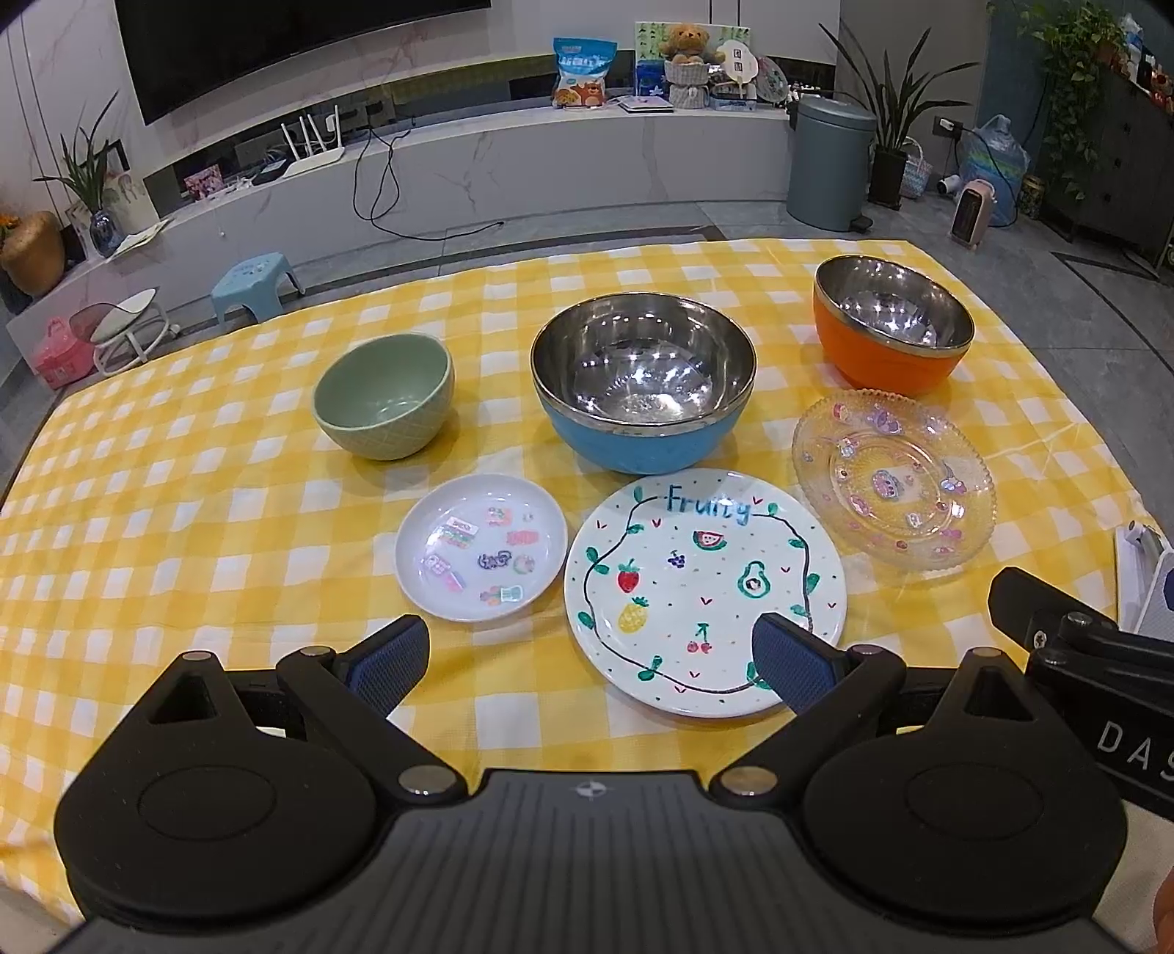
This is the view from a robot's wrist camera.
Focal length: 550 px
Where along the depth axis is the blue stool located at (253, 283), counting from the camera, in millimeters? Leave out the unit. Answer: 1171
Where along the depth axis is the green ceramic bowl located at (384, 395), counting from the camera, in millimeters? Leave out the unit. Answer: 378
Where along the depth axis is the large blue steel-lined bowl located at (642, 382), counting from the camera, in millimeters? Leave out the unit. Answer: 352
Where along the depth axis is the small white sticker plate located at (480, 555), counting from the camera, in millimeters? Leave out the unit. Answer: 312
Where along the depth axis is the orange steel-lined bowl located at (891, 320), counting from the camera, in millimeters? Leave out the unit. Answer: 381
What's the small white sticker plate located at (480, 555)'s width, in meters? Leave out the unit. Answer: 0.101
